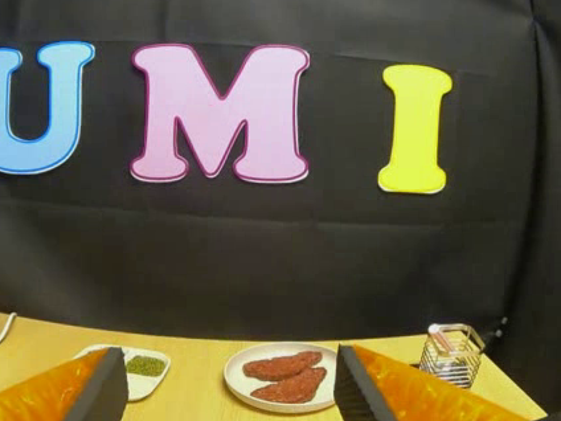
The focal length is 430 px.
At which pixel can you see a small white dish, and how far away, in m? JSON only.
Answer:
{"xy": [146, 366], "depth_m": 0.626}

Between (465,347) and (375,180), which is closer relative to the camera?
(465,347)

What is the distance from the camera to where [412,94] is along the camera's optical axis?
2.759ft

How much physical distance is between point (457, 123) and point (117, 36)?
29.11 inches

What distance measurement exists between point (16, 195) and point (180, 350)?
496 millimetres

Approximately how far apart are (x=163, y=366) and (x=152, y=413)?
5.15 inches

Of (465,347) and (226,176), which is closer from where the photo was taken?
(465,347)

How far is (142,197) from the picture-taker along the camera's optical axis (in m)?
0.815

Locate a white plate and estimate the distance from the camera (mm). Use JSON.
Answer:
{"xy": [286, 376], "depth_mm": 623}

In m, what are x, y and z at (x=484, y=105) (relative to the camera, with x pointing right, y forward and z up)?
(0.459, 0.861, 0.255)

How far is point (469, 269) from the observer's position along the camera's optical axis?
91.5cm

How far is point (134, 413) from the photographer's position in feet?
1.645

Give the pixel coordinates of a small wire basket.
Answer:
(451, 354)

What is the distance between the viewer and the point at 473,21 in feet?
2.731

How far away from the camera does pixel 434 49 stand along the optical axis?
2.732ft

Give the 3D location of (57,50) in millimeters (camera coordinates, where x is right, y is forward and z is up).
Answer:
(-453, 745, 369)

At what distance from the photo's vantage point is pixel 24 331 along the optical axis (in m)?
0.704

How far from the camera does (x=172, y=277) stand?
33.34 inches

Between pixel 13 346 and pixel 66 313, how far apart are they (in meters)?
0.199
